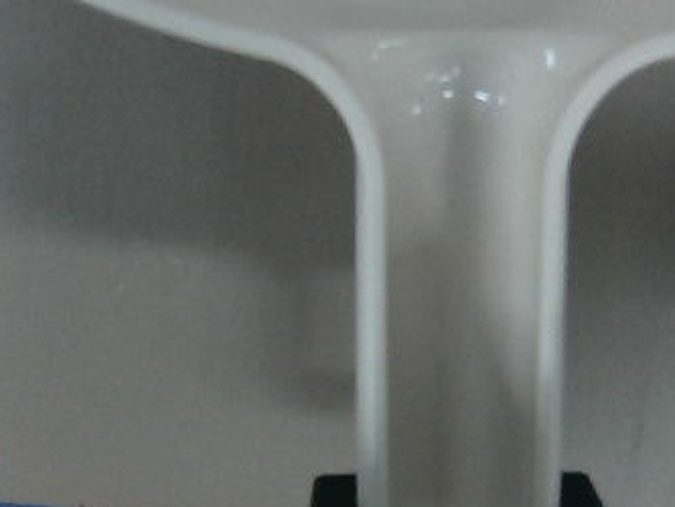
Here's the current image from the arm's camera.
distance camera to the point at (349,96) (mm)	147
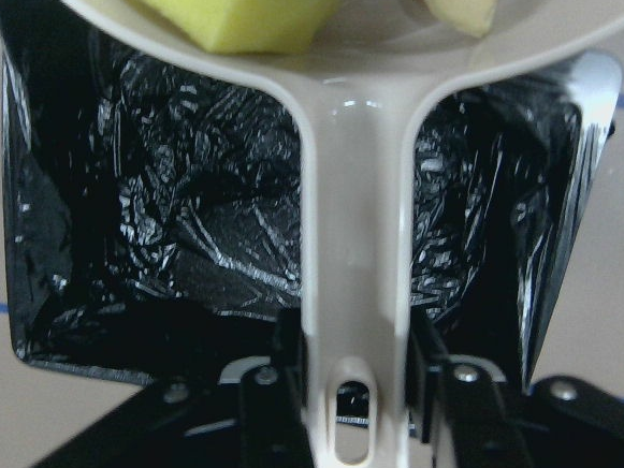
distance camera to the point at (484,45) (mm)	147
